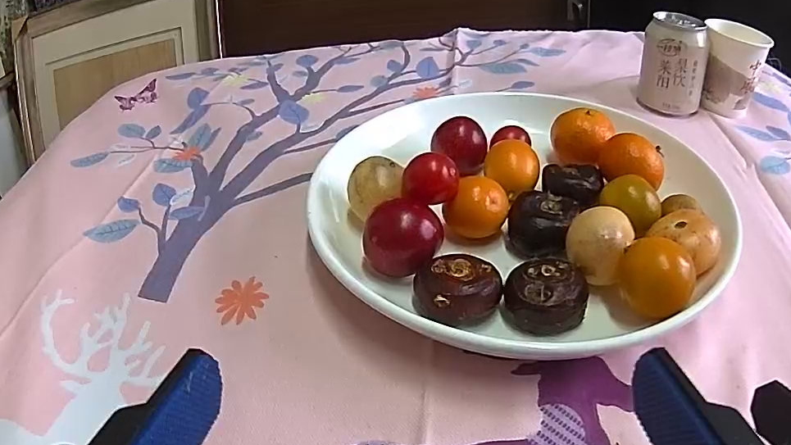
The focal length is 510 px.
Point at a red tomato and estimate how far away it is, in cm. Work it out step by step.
Location: (430, 179)
Edges: (403, 173), (458, 182)
Span in the image = sqrt((458 - 403)**2 + (182 - 173)**2) = 56 px
Actual span ~ 3.0 cm
Distance from the camera = focal length * actual span / span in the image = 510 * 3.0 / 56 = 27.3 cm
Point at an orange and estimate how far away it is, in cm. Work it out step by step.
Location: (480, 205)
Edges: (461, 237), (492, 179)
Span in the image = sqrt((492 - 461)**2 + (237 - 179)**2) = 66 px
Actual span ~ 3.6 cm
Distance from the camera = focal length * actual span / span in the image = 510 * 3.6 / 66 = 27.8 cm
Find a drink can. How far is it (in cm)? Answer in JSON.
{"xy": [676, 46], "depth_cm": 39.6}
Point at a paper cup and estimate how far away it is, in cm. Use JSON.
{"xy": [740, 50], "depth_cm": 38.3}
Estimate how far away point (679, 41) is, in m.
0.393
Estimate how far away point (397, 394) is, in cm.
21.5
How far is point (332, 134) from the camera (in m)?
0.409
